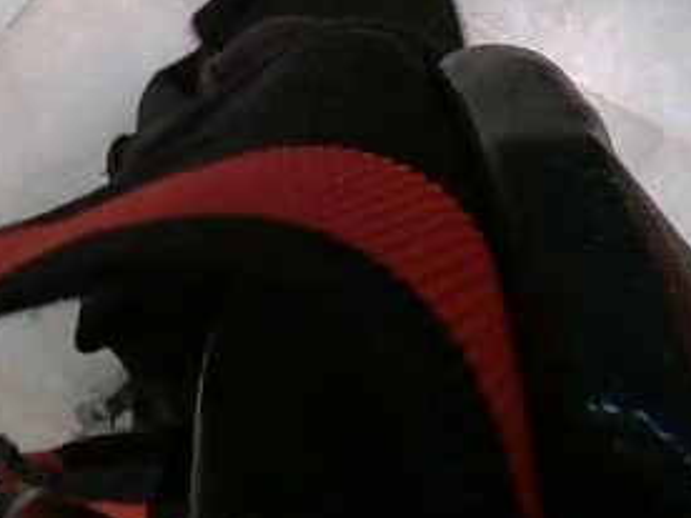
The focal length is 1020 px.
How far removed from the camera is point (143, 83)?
64.2 centimetres

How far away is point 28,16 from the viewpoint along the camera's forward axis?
2.069 feet

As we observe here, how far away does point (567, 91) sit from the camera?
0.088 metres

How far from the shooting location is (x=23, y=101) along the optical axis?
25.09 inches

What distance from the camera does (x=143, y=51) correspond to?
63.9 cm

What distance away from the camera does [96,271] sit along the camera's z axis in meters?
0.076

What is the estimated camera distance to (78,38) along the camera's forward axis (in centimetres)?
63.5

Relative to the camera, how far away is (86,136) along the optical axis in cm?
64.3

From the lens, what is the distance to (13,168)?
64.2 centimetres
